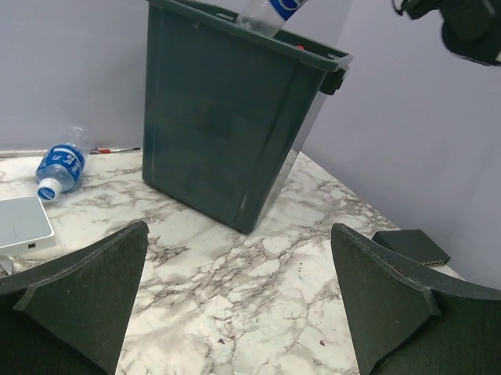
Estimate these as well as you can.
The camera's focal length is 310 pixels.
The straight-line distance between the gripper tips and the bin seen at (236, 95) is 0.35 m.
